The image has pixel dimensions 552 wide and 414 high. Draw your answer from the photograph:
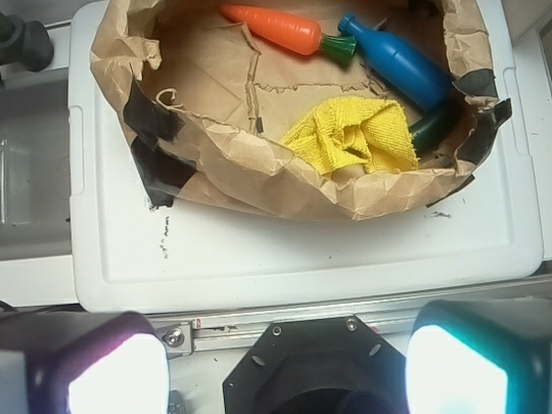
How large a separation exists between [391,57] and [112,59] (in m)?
0.211

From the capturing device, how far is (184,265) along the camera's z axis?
0.283 metres

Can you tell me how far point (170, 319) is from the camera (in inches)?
10.96

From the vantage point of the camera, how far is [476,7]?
200 millimetres

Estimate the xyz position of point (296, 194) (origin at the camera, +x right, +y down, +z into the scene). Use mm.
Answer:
(11, -7, 183)

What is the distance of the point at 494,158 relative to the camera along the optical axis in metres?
0.288

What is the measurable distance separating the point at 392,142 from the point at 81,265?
0.912ft

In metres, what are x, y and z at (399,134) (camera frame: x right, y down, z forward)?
(0.093, -0.055, 0.254)

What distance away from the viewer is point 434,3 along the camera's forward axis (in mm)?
252

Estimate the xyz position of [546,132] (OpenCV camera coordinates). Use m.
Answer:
(0.246, -0.068, 0.290)

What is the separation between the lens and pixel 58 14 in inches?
12.97

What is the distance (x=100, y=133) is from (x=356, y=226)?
0.784 ft

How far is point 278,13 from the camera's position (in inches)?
11.56

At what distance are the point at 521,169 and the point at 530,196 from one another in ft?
0.083

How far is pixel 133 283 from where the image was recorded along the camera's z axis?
282 mm

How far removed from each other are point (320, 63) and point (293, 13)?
0.052 meters

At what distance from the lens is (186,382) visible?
10.76 inches

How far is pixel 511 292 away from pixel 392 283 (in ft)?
0.351
